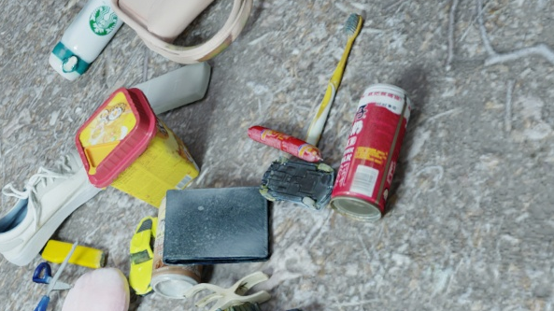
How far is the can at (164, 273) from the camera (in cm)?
100.5
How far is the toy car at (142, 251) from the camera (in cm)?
106.3
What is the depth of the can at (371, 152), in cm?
86.6
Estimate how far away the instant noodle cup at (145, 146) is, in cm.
108.3
